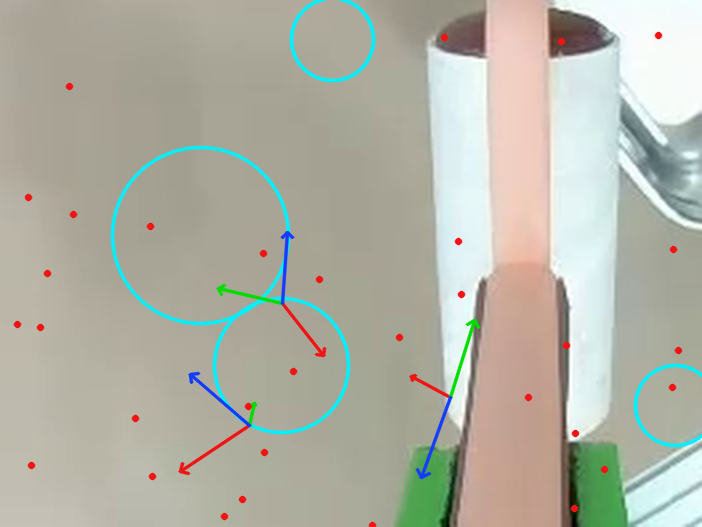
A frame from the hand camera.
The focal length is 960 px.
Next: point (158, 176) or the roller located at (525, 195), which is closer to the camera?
It's the roller located at (525, 195).

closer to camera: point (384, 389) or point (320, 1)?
Point (320, 1) is nearer the lens.

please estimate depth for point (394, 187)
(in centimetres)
Roughly 42.2 centimeters from the viewpoint.

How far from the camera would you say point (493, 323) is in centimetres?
Roughly 17.0 centimeters from the viewpoint.

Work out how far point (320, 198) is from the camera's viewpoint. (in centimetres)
That's 42.9 centimeters.

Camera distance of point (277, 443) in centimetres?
I'd estimate 49.2 centimeters.

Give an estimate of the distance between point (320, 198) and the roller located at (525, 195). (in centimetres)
About 24.9 centimeters, straight-line.

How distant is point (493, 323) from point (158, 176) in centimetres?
It's about 29.1 centimeters.

